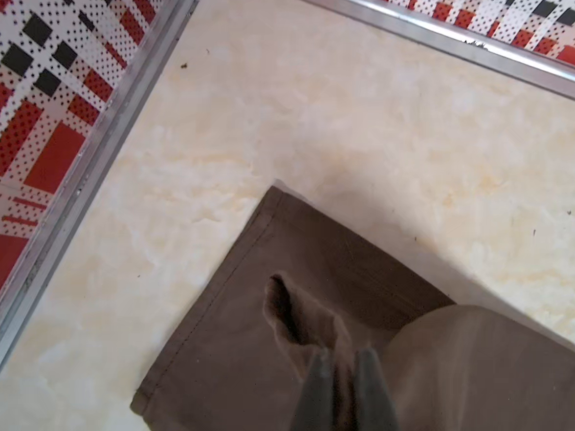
Relative to the camera, is the spot at pixel column 60, row 388 nearer than the spot at pixel column 423, row 24? True or false?
True
Quick one: depth of the spot at pixel column 507, row 140? Give it in centimeters. Roughly is fine. Spell it out.
Thirty-three centimetres
For this image, determine the depth of the spot at pixel column 202, row 349. Give it in centimeters. Roughly is fine. Spell it out.
Thirty-two centimetres
Okay, how far behind the spot at pixel column 503, row 194 does the spot at pixel column 114, row 126 sit? Give it in centimeters. Roughly is fine. Spell it out.
Ten centimetres
How far away does the spot at pixel column 222, row 348 sit from the point where this was shot? Give it in centimeters. Roughly is fine. Spell it out.
Thirty-two centimetres
